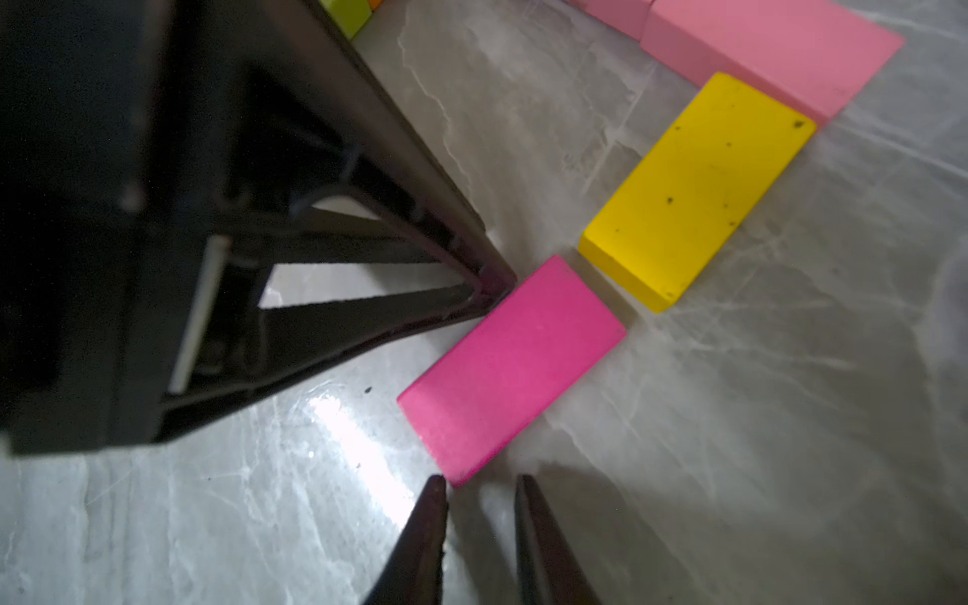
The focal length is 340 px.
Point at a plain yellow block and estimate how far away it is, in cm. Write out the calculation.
Pixel: (680, 204)
Edges: (651, 150), (739, 222)
Apparent size = √((739 − 651)² + (222 − 150)²) = 114 px
Real size ≈ 2.9 cm
Distance from the camera = focal length × real size / apparent size = 340 × 2.9 / 114 = 8.6 cm
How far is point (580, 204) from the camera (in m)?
0.113
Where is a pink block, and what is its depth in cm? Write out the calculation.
Pixel: (549, 333)
Edges: (425, 445), (592, 293)
Apparent size = √((592 − 425)² + (445 − 293)²) = 226 px
Real size ≈ 5.9 cm
Distance from the camera = focal length × real size / apparent size = 340 × 5.9 / 226 = 8.9 cm
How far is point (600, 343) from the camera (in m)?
0.089
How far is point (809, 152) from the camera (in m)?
0.103
